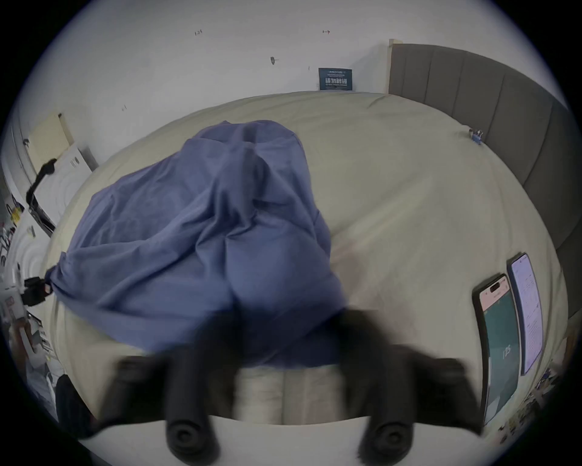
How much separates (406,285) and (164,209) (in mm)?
348

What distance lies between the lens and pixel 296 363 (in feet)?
0.40

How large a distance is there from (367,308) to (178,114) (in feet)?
3.89

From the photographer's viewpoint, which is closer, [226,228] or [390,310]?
[390,310]

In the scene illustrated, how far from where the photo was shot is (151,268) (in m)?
0.17

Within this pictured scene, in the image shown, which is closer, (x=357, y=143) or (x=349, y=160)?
(x=349, y=160)

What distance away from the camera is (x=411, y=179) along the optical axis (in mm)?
167

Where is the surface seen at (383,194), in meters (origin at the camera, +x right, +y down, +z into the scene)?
(0.095, -0.040, 0.159)

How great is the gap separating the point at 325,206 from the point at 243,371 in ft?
0.56

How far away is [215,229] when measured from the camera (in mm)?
186

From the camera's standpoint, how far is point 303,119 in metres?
0.30

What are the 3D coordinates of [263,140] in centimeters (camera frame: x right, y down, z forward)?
(-5.6, -19.0, 31.7)

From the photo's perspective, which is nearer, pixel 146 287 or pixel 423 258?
pixel 423 258

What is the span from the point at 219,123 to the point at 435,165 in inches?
19.02

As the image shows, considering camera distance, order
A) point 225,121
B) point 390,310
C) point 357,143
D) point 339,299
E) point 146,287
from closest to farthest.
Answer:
point 390,310 → point 339,299 → point 146,287 → point 357,143 → point 225,121

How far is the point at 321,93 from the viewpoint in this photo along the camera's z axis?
20.13 inches

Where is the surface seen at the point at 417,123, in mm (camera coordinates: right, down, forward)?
(278, -242, 260)

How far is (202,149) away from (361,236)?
0.33 meters

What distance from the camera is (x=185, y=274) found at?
17.3 centimetres

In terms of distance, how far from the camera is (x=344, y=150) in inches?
8.32

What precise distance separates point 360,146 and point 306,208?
5.11 inches

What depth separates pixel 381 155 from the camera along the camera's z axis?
0.20m

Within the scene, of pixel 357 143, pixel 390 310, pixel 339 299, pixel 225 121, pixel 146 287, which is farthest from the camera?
pixel 225 121
